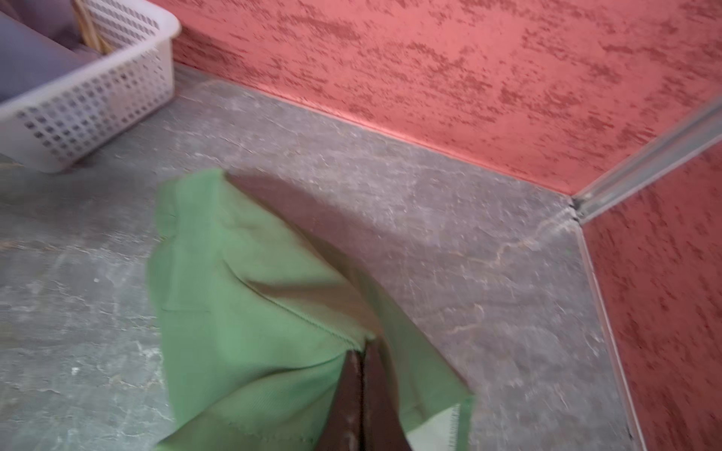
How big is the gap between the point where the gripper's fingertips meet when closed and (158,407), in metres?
0.246

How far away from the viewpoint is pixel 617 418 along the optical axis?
293 mm

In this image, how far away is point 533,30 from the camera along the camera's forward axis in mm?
323

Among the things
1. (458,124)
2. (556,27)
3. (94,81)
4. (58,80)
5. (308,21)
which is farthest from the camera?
(458,124)

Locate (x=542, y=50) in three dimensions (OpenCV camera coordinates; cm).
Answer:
(24.8, -21.1, 33.6)

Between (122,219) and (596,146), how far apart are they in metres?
0.699

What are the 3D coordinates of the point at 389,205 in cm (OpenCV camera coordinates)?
(4.9, -2.3, 38.7)

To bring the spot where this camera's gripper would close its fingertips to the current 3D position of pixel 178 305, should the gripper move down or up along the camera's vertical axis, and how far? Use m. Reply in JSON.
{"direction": "down", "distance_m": 0.029}

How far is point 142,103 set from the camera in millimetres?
358

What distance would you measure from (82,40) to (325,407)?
1.888 feet

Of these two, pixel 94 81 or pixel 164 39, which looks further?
pixel 164 39

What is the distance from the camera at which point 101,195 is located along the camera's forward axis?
1.028ft

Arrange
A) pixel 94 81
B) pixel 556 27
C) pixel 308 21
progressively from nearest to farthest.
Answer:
pixel 94 81 → pixel 556 27 → pixel 308 21

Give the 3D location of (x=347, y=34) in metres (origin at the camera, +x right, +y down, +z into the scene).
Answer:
(-0.013, -0.259, 0.377)

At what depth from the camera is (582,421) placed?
28.5 cm

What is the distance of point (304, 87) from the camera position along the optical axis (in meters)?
0.464

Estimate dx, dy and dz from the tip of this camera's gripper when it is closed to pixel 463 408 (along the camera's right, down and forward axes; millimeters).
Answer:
(110, 131, 167)

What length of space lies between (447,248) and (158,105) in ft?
1.577

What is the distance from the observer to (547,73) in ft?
1.161

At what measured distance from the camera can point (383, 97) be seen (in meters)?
0.441

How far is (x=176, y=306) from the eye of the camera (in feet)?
0.838

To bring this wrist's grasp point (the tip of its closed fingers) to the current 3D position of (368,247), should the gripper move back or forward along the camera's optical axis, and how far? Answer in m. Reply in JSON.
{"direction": "forward", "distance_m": 0.250}

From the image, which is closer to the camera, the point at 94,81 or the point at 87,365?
the point at 87,365

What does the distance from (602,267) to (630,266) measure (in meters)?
0.042

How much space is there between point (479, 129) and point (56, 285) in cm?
59.1

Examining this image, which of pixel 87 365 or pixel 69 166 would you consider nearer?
pixel 87 365

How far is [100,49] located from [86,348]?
42.1 cm
